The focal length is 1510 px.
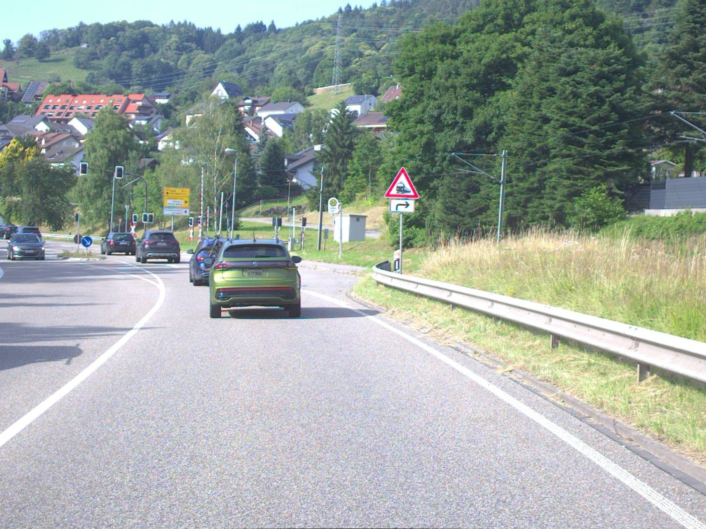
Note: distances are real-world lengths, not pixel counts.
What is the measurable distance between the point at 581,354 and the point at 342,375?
262 centimetres

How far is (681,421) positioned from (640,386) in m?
2.39

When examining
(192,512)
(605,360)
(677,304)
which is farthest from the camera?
(677,304)

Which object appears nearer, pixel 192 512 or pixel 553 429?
pixel 192 512

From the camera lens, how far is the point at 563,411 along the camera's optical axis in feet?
43.6

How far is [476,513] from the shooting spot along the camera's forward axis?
848 centimetres

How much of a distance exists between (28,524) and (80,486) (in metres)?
1.18

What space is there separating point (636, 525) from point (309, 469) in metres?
2.62

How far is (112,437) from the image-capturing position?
1151 centimetres

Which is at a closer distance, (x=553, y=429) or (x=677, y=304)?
(x=553, y=429)

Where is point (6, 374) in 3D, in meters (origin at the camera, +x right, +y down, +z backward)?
(-3.84, 1.21, -16.75)

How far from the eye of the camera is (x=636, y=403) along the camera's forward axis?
12.4 meters

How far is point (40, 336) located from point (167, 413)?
34.2 feet

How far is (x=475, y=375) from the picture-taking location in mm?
16809

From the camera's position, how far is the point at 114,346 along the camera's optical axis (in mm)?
20780

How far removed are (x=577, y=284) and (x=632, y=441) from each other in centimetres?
1371

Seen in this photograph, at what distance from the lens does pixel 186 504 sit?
853 centimetres

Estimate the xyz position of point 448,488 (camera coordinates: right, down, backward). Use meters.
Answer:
(0.58, 1.35, -9.18)

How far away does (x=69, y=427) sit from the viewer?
12095mm

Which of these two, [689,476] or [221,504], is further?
[689,476]

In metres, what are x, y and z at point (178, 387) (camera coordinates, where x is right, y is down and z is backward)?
(-1.78, 1.24, -15.35)

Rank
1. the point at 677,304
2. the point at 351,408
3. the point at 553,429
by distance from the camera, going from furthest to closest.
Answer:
the point at 677,304 > the point at 351,408 > the point at 553,429

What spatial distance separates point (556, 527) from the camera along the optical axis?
26.4 feet
